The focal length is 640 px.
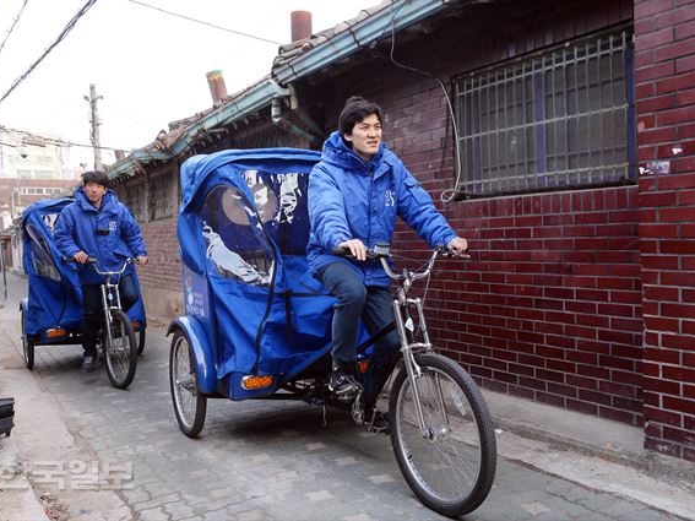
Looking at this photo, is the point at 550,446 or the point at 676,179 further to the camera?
the point at 550,446

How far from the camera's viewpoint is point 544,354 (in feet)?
14.3

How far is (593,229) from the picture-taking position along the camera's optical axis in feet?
13.0

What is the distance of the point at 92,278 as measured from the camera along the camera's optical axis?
644 centimetres

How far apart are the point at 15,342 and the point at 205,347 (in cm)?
682

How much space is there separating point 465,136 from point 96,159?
1059 inches

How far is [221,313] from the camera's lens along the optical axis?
4.03 metres

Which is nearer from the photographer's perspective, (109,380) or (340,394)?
(340,394)

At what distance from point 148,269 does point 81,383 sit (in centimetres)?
754

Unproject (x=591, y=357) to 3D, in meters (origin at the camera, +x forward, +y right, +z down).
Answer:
(4.02, 1.54, 0.61)

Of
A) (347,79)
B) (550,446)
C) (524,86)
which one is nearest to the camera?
(550,446)

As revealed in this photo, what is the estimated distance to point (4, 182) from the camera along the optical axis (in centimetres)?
8056

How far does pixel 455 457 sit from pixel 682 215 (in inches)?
64.6

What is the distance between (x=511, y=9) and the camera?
14.6 feet

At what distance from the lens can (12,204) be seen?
244 ft

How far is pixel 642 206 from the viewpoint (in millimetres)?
3357

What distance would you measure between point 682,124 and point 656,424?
1544 millimetres

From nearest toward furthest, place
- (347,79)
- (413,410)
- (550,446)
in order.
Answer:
(413,410) → (550,446) → (347,79)

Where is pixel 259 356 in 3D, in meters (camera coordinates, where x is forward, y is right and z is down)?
(3.86, -0.53, 0.57)

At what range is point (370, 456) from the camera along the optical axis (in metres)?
3.86

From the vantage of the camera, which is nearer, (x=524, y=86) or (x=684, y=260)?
(x=684, y=260)

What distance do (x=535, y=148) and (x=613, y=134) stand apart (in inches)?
24.9

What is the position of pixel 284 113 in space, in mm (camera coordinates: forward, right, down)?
(6887, -665, -1567)
